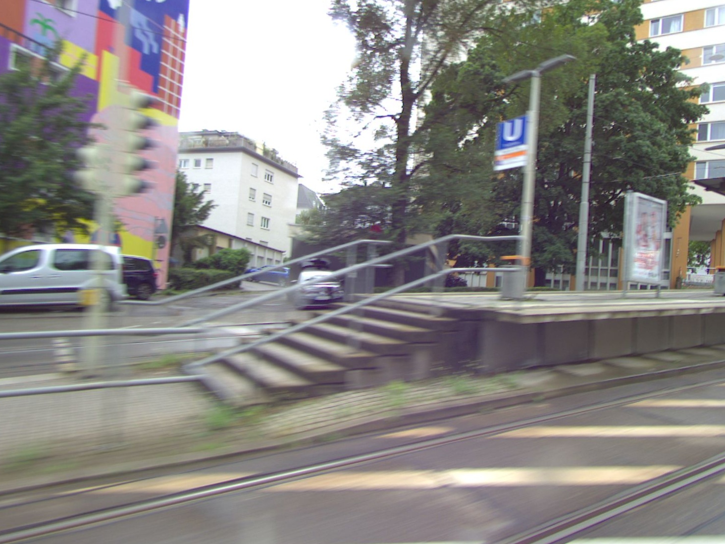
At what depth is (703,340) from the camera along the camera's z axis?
9047 mm

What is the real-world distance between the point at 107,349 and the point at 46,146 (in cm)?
847

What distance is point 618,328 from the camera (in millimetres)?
8034

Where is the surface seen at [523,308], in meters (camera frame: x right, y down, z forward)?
(1.90, 0.41, 5.74)

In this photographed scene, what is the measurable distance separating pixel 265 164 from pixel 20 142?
44.2 meters

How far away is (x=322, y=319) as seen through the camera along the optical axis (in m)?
6.70

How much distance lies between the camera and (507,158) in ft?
29.9

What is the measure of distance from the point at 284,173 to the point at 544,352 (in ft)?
183

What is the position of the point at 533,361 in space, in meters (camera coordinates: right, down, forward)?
(2.32, 1.17, 6.60)

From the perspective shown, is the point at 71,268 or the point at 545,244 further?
the point at 545,244

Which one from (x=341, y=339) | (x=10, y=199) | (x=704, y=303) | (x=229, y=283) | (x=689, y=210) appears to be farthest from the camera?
(x=689, y=210)

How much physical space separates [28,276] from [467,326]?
1148 cm

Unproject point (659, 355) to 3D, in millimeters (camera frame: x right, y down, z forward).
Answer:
(4541, 1227, 7448)

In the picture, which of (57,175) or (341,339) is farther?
(57,175)

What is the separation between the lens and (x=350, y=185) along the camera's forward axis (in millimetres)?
15852

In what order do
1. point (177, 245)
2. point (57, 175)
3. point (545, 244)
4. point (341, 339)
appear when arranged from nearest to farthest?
point (341, 339), point (57, 175), point (545, 244), point (177, 245)

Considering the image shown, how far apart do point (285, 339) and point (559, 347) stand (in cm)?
402

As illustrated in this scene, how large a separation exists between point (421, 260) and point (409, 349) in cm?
1540

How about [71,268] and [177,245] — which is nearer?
[71,268]

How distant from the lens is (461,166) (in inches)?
714

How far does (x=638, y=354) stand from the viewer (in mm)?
7457

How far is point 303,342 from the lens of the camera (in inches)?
242

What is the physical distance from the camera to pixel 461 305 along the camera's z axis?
6.25 m
